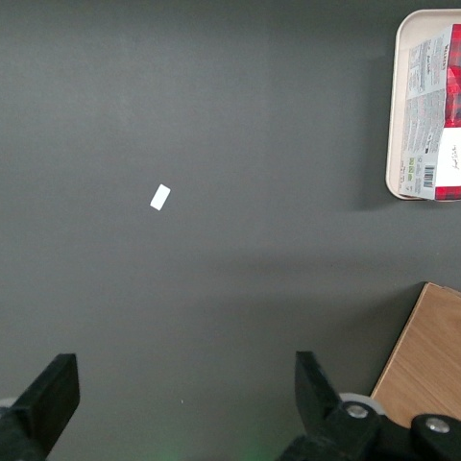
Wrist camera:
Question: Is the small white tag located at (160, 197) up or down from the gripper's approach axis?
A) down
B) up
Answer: B) up

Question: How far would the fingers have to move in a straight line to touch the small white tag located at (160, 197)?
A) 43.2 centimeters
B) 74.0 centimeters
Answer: A) 43.2 centimeters

